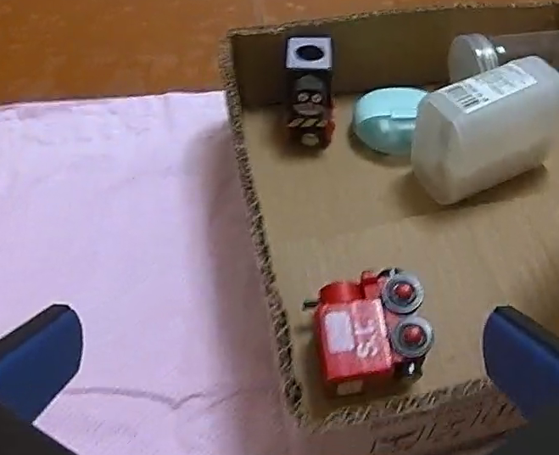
1. Depth order question: does point (x=145, y=289) come after point (x=41, y=146) going away from the camera? Write 1 for yes and 0 for no.
0
2. Depth order question: does point (x=490, y=289) come after point (x=539, y=445) going away from the camera? Write 1 for yes and 0 for no.
1
3. So how far is point (x=244, y=238) from point (x=540, y=288)? Measure in metres.
0.162 metres
4. Tell me the distance between the camera and point (x=145, y=297). Measure in metres.
0.326 metres
